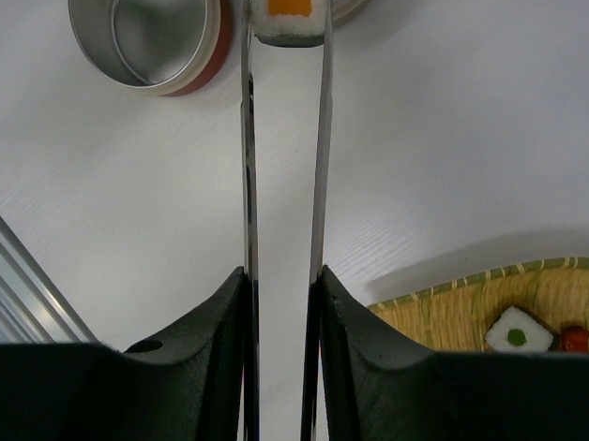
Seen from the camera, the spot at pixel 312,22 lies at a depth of 7 inches.
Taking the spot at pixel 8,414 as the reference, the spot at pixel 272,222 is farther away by 12 inches.
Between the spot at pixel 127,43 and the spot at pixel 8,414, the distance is 14 inches.
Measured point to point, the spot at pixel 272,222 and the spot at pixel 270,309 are 4 inches apart.
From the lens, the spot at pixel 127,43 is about 12 inches away.
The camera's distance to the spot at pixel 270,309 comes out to 14 inches.
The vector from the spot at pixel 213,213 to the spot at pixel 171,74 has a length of 5 inches.
